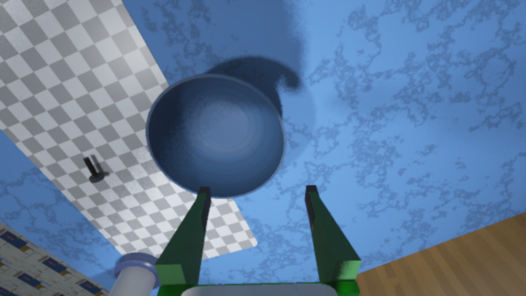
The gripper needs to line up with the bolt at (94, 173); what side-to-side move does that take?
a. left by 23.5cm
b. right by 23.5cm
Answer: a.
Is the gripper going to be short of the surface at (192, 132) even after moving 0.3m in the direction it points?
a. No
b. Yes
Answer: a.
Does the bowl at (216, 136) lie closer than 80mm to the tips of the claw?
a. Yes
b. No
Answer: b.
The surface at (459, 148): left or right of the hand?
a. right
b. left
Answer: a.
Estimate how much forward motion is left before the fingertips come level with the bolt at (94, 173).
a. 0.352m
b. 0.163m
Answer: b.
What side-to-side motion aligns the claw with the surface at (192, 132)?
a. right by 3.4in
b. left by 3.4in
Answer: b.
